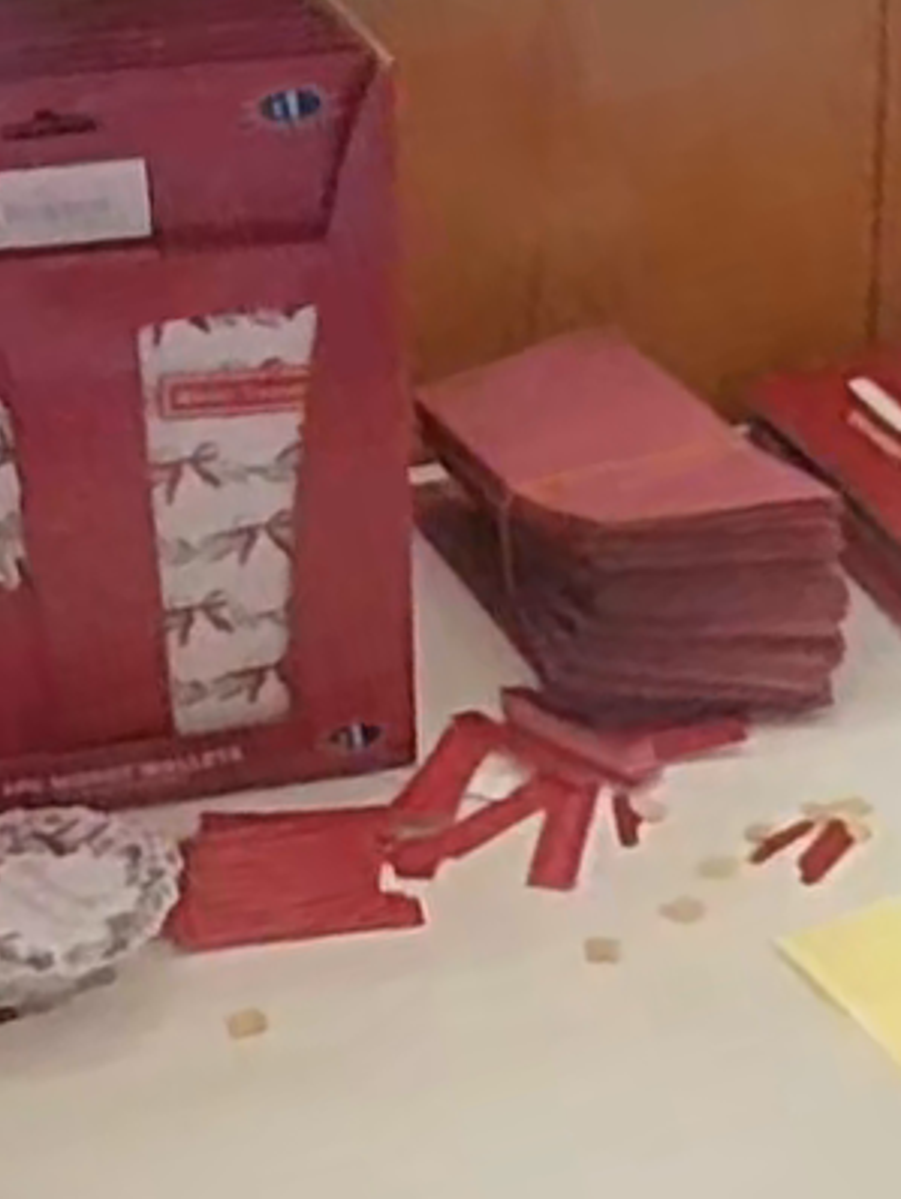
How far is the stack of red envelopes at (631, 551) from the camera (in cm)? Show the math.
Endpoints: (420, 526), (843, 526)
Physical size ≈ 16.0 cm
Size in the image = 843 - 420 = 423 px
Focal length ≈ 1860 px
Distance from the camera = focal length * physical size / size in the image = 1860 * 16.0 / 423 = 70.4 cm
